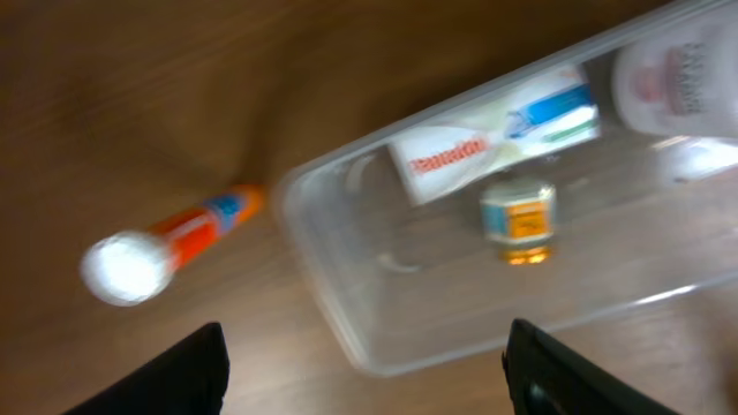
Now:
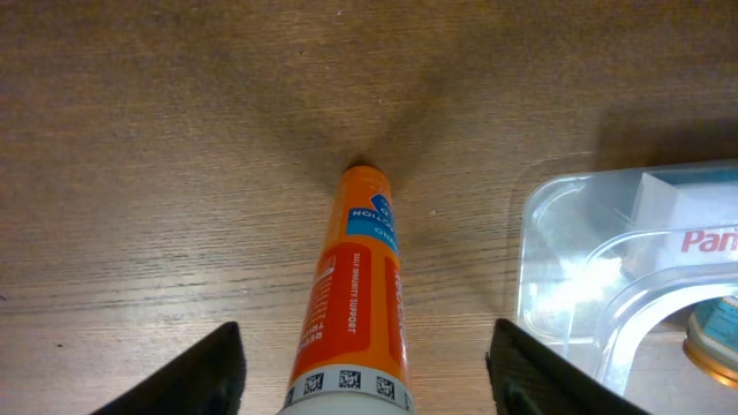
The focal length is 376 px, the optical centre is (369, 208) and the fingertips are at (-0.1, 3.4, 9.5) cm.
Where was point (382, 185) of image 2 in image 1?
[245, 186]
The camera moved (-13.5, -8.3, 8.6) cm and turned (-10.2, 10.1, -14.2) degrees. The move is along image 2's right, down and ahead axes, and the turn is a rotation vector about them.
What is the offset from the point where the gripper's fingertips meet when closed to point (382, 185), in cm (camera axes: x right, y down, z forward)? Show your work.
Match in image 1: (245, 186)
Lens distortion: small
With the camera's turn undone = (245, 186) rotated by (10.2, -10.1, 14.2) degrees = (180, 71)
Shift in x = 180 − 382 = -202 px
Pixels from centre = 180 − 369 = -189 px
Depth = (focal length × move right − pixels from centre × move ahead) ÷ shift = (376 × (-13.5) − (-189) × 8.6) ÷ (-202) = (-5076 − (-1625.4)) ÷ (-202) = -3450.6 ÷ (-202) = 17.1 cm
Right of the camera = (x − centre x) × depth ÷ focal length = (382 − 369) × 17.1 ÷ 376 = 0.6 cm
Down from the camera = (y − centre y) × depth ÷ focal length = (185 − 208) × 17.1 ÷ 376 = -1.0 cm
Offset = (right, down, depth) − fingertips = (0.6, -1.0, 17.1) − (-0.1, 3.4, 9.5) = (0.7, -4.4, 7.6) cm
Would closing now pinch that exact spot? no
